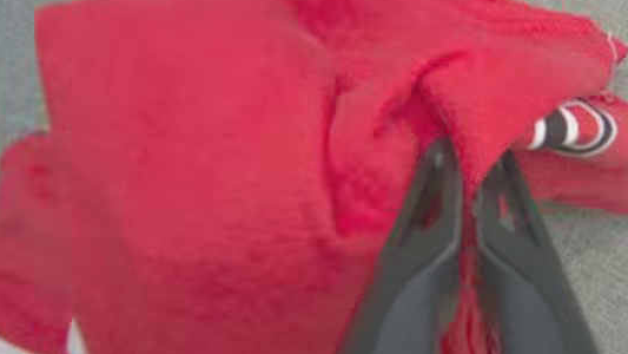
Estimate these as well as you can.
<question>Tell me how far into the scene the spot at pixel [547, 315] sits, measured from the camera. In cm, please. Format: JSON</question>
<answer>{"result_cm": 6.7}</answer>
<question>Distance of the spot at pixel [543, 12] from the lens? In cm, please. Format: JSON</question>
<answer>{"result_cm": 21.9}</answer>
<question>Out of the spot at pixel [543, 305] and the spot at pixel [606, 275], which one is the farther away? Format: JSON</question>
<answer>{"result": "spot at pixel [606, 275]"}</answer>
<question>How much is the distance from the spot at pixel [547, 315] to the spot at pixel [614, 308]? In cm, please. Format: JSON</question>
<answer>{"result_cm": 13.6}</answer>
<question>Can you tell me which is farther away, the spot at pixel [431, 253] or the spot at pixel [614, 308]? Format: JSON</question>
<answer>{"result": "spot at pixel [614, 308]"}</answer>
